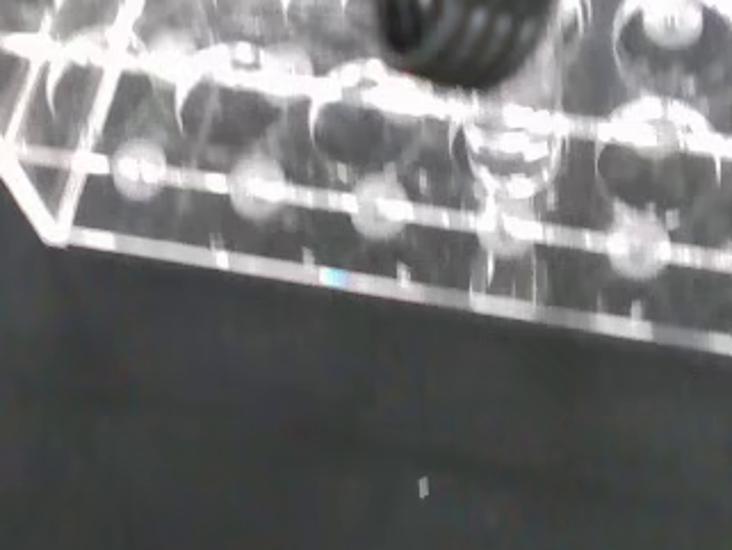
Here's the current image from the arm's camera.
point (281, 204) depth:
10.5 in
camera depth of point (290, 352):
10.1 in
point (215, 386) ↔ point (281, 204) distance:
1.5 in
